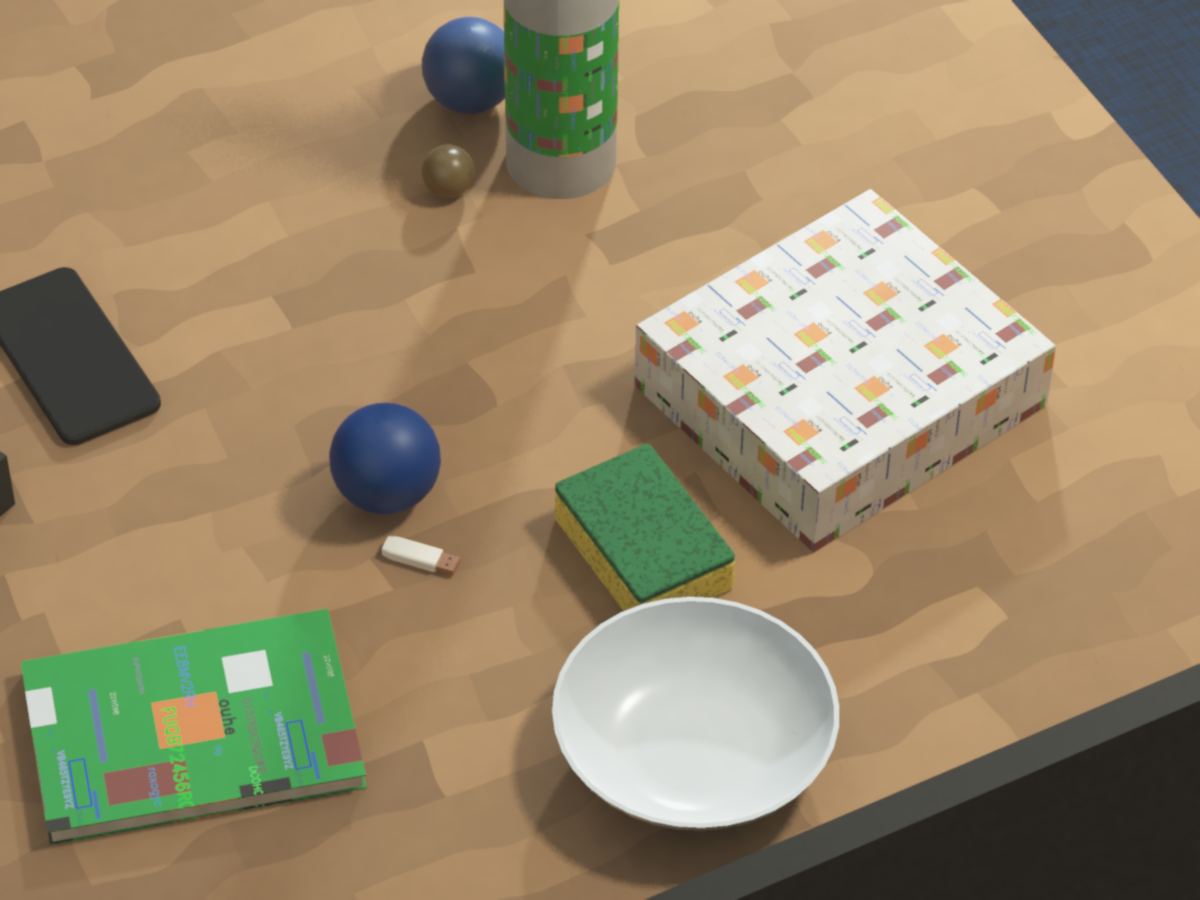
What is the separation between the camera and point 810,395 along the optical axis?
228.3 cm

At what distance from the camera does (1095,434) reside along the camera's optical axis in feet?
7.683

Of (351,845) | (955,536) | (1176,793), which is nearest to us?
(1176,793)

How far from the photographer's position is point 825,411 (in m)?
2.274

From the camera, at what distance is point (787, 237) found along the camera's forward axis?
237.3cm

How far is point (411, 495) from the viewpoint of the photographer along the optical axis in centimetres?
225.8

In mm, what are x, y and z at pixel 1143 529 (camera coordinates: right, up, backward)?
(341, -50, -2290)

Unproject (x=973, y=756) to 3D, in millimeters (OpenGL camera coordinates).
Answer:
(223, -183, -2174)

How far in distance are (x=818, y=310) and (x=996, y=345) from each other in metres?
0.116

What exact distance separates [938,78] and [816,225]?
232 mm

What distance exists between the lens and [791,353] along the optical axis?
2.306 metres

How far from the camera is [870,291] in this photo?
92.20 inches

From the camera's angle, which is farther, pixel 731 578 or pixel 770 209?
pixel 770 209

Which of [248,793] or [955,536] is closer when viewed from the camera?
[248,793]

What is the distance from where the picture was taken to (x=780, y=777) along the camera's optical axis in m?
2.149

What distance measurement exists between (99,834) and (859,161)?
73.4 cm

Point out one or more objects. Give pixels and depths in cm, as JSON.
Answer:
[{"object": "phone", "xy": [72, 357], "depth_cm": 236.7}]

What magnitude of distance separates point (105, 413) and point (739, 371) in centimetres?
40.7
